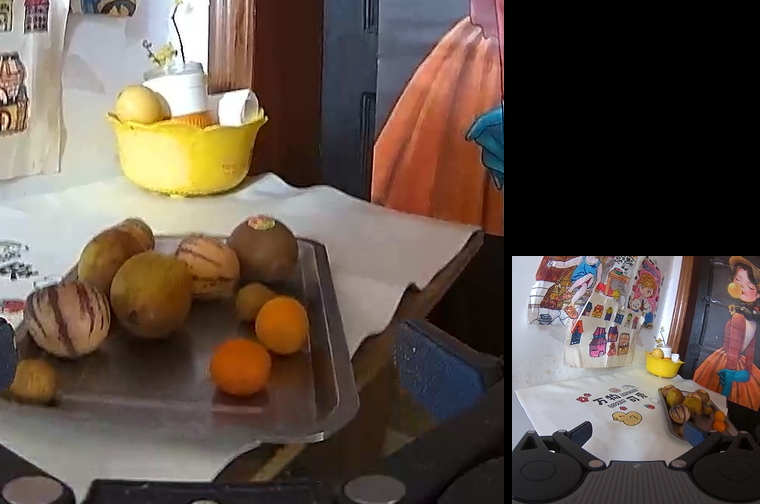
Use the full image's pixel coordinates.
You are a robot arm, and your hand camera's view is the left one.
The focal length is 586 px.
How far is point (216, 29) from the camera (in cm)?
84.1
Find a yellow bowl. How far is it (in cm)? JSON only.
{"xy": [187, 152], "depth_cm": 69.6}
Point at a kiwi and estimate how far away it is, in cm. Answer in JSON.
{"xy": [262, 247], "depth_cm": 44.5}
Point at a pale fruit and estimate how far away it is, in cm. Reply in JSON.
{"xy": [139, 105], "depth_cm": 68.6}
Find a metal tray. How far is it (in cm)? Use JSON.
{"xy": [323, 347], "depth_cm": 33.4}
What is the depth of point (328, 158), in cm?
102.2
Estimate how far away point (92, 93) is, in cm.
78.6
